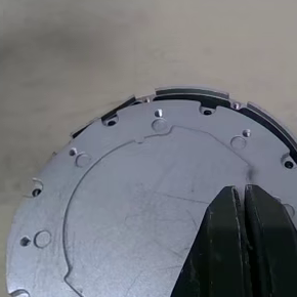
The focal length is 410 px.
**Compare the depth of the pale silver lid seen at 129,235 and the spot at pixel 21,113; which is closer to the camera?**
pale silver lid seen at 129,235

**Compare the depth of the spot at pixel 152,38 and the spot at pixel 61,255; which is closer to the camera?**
spot at pixel 61,255

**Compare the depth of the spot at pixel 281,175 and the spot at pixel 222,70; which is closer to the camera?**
spot at pixel 281,175

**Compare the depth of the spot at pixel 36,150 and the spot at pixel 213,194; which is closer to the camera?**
spot at pixel 213,194

